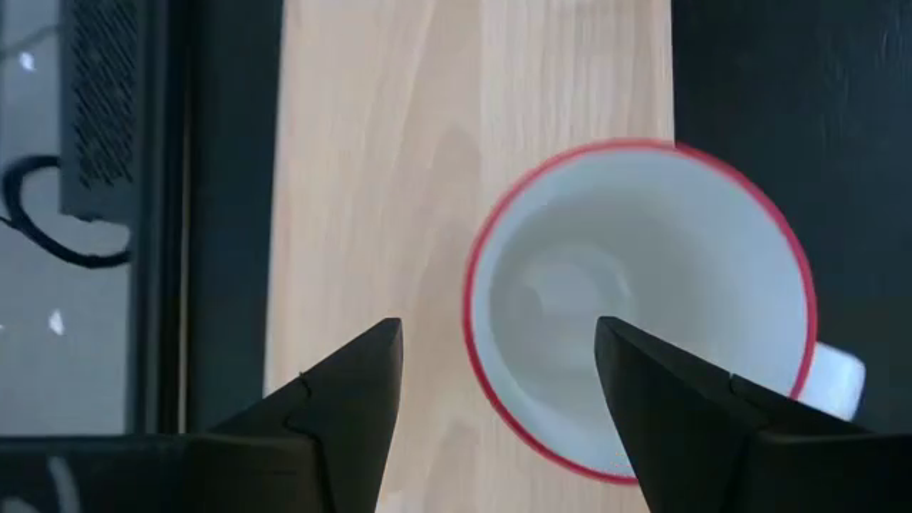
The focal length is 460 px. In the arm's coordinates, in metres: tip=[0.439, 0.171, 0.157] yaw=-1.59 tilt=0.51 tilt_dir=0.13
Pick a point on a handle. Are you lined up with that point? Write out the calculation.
Handle: at (834, 378)
Where the gripper would land: (502, 337)
Gap right in the picture ≈ 0.166 m
Gap up in the picture ≈ -0.022 m
Picture right, in the arm's axes = (cos(yaw), sin(yaw)) = (cos(-1.59), sin(-1.59)) = (-0.019, -1.000)
Picture up, in the arm's axes = (-sin(yaw), cos(yaw)) = (1.000, -0.019)
Move = gap right * picture right + gap up * picture up = 0.166 * (-0.019, -1.000) + (-0.022) * (1.000, -0.019) = (-0.025, -0.166) m
Target = tip + move = (0.439, 0.171) + (-0.025, -0.166) = (0.414, 0.005) m
Length of the move = sqrt((-0.025)^2 + (-0.166)^2) = 0.168 m
Lined up (within 0.02 m)? 0.168 >= 0.02, so no
